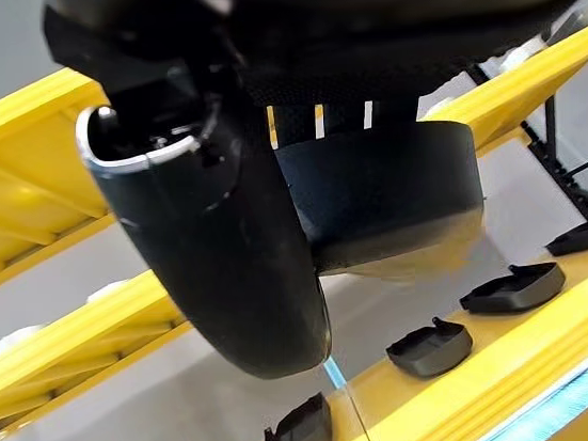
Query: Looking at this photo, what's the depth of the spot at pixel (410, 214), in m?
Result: approx. 0.088 metres
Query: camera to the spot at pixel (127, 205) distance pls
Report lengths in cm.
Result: approx. 5.7 centimetres
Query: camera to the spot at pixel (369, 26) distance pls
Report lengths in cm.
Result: approx. 4.9 centimetres
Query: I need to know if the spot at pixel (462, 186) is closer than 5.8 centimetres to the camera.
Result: no
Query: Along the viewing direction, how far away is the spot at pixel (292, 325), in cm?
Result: approx. 7.8 centimetres
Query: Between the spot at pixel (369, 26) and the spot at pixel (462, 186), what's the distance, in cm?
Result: approx. 6.1 centimetres
